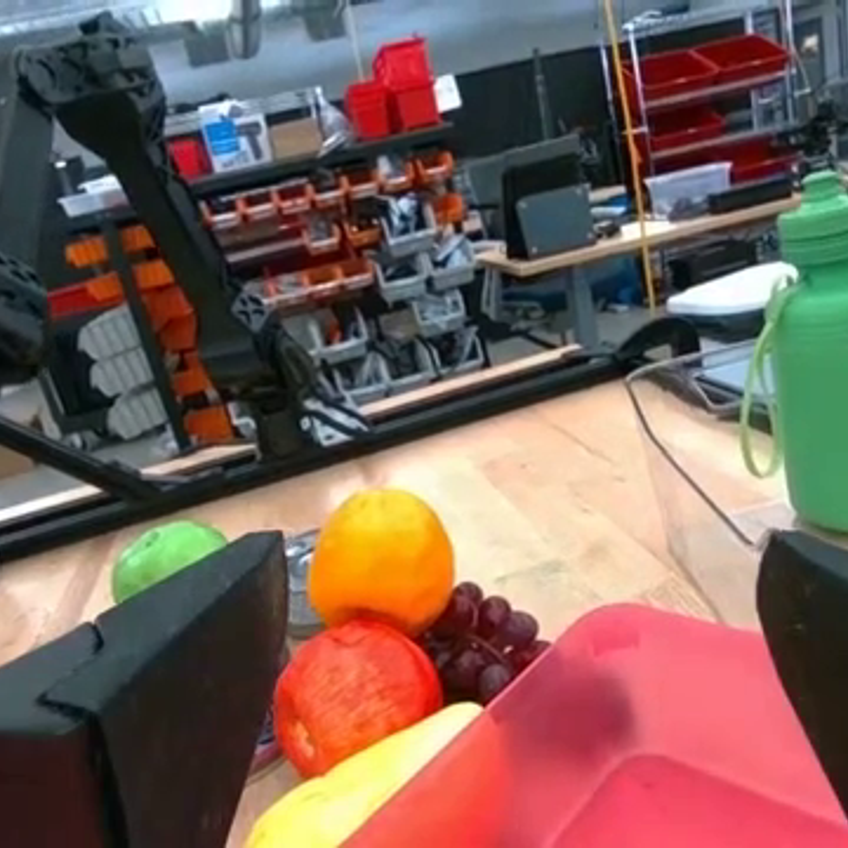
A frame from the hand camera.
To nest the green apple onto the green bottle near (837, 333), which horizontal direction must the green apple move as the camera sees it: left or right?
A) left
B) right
B
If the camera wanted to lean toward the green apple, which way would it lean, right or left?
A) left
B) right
A
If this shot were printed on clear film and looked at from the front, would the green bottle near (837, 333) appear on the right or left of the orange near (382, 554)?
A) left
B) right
B
